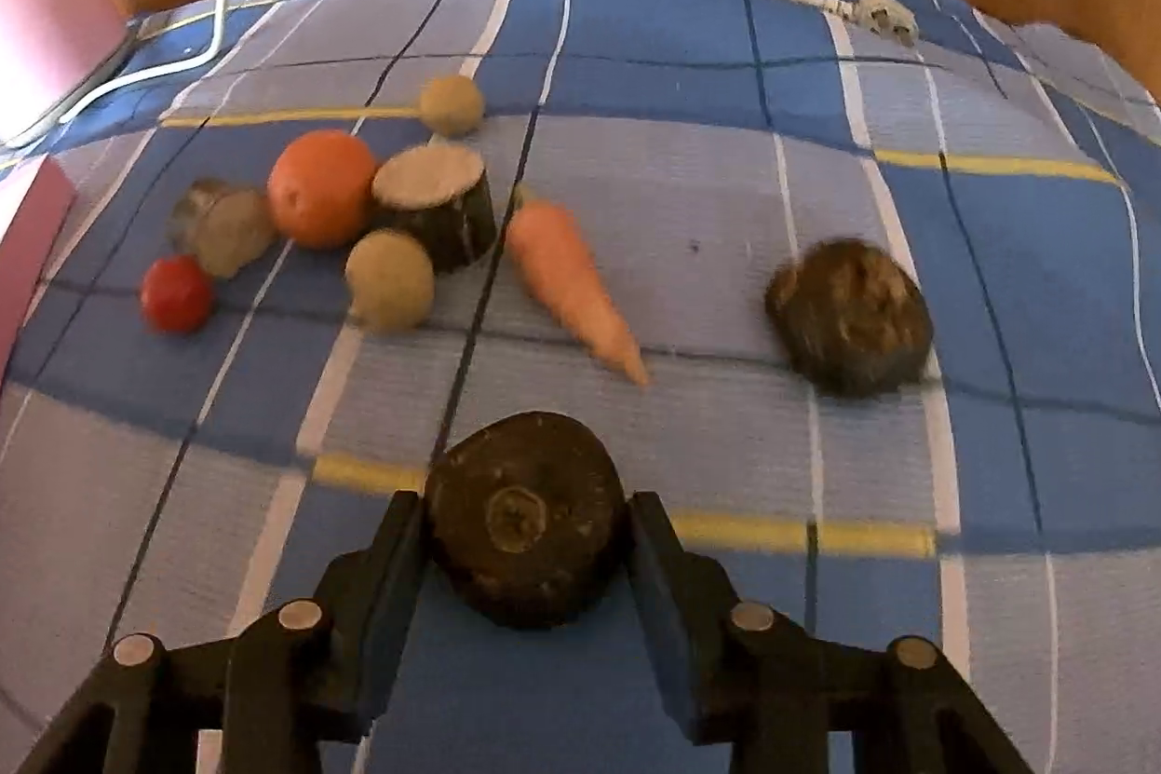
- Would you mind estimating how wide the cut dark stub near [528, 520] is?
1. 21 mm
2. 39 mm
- 2. 39 mm
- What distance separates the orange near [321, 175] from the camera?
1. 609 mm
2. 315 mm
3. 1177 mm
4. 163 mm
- 4. 163 mm
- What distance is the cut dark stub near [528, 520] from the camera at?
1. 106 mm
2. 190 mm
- 1. 106 mm
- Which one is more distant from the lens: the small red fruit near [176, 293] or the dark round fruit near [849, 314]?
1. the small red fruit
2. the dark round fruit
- 1. the small red fruit
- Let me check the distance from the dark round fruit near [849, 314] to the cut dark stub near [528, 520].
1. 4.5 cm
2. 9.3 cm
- 2. 9.3 cm
